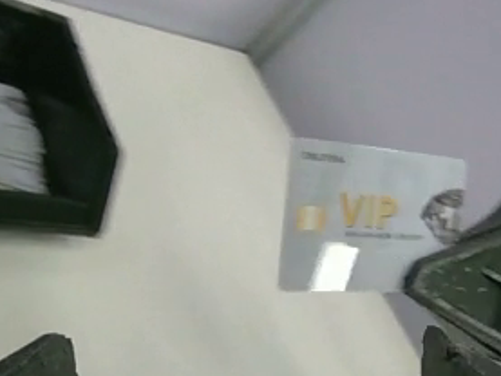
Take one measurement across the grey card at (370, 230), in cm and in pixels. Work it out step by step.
Actual size ≈ 5.3 cm
Edges: (365, 290), (379, 148)
Size in the image = √((379 − 365)² + (290 − 148)²) = 143 px
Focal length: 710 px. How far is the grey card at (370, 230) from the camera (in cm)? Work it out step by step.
Distance = focal length × actual size / size in the image = 710 × 5.3 / 143 = 26.3 cm
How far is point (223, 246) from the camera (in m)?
0.687
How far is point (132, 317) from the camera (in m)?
0.554
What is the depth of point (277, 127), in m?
0.919
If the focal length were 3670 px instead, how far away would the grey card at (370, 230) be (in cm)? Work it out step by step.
Distance = focal length × actual size / size in the image = 3670 × 5.3 / 143 = 136.0 cm
